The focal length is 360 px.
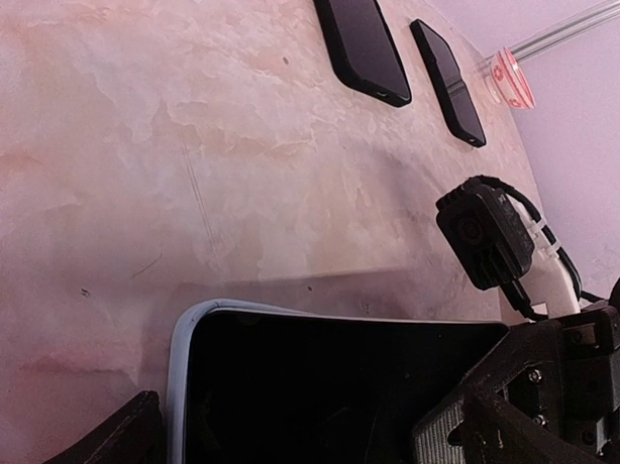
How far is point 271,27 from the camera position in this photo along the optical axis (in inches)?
7.20

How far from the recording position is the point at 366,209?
0.629 feet

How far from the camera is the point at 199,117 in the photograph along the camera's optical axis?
137 mm

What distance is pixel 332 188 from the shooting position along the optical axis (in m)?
0.18

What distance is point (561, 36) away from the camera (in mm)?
538

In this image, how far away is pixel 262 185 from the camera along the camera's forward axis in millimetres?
149

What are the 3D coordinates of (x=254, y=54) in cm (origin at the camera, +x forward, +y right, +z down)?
(16.8, -2.8, -9.2)

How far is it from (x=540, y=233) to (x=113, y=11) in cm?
22.5

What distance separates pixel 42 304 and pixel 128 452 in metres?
0.05

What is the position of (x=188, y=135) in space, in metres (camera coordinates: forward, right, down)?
(0.131, -0.048, -0.038)

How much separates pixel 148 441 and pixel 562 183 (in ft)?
2.50

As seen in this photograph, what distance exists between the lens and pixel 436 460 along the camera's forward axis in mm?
108

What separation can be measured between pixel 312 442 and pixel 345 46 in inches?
8.57

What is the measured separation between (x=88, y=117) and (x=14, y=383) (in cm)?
9.1

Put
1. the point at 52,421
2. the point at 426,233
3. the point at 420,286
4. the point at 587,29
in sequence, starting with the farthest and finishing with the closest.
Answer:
1. the point at 587,29
2. the point at 426,233
3. the point at 420,286
4. the point at 52,421

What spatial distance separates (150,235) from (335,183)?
9.9cm

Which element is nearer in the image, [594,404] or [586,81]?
[594,404]

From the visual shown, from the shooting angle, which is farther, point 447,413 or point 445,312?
point 445,312

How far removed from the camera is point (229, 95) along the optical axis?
0.15 m

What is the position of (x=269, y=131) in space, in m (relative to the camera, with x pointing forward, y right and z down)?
(0.160, -0.019, -0.046)

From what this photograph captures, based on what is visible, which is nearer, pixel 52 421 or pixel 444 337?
pixel 52 421

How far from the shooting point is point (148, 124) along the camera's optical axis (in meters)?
0.12

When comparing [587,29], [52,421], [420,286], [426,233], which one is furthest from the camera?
[587,29]
